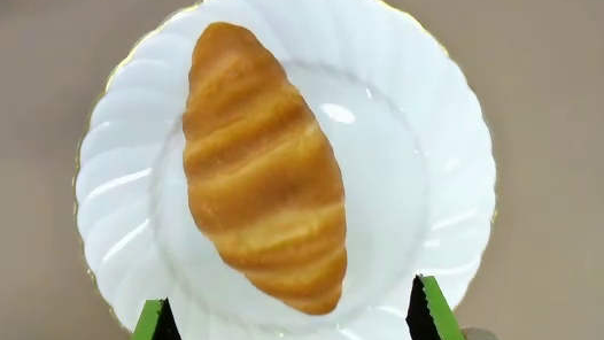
The white plate @ (x=395, y=107) has a depth from the camera of 20.0 centimeters.
Based on the photo, the length of the croissant @ (x=264, y=182) is estimated at 11.6 centimeters.
From the image, the width of the croissant @ (x=264, y=182) is estimated at 6.7 centimeters.
From the viewpoint of this photo, the croissant @ (x=264, y=182) is 16.6 centimeters away.
